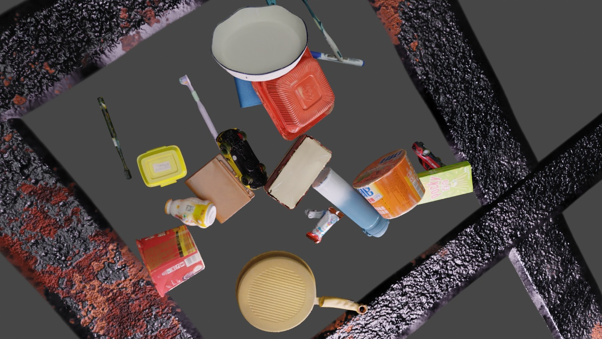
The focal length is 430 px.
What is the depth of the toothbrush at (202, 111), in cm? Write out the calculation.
Opposite edges: (182, 76), (216, 137)
Physical span parallel to the image plane ≈ 15.8 cm
Span in pixels = √((216 - 182)² + (137 - 76)²) = 70 px
Distance = focal length · physical span / span in pixels = 430 · 15.8 / 70 = 97.1 cm
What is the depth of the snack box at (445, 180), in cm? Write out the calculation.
Opposite edges: (420, 181), (471, 169)
Physical span parallel to the image plane ≈ 13.3 cm
Span in pixels = √((471 - 420)² + (181 - 169)²) = 52 px
Distance = focal length · physical span / span in pixels = 430 · 13.3 / 52 = 110.0 cm
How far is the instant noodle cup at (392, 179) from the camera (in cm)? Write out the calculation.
Opposite edges: (352, 186), (405, 150)
Physical span parallel to the image plane ≈ 15.3 cm
Span in pixels = √((405 - 352)² + (186 - 150)²) = 64 px
Distance = focal length · physical span / span in pixels = 430 · 15.3 / 64 = 102.8 cm
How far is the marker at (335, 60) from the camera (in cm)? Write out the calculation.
Opposite edges: (311, 54), (364, 63)
Physical span parallel to the image plane ≈ 12.7 cm
Span in pixels = √((364 - 311)² + (63 - 54)²) = 54 px
Distance = focal length · physical span / span in pixels = 430 · 12.7 / 54 = 101.1 cm
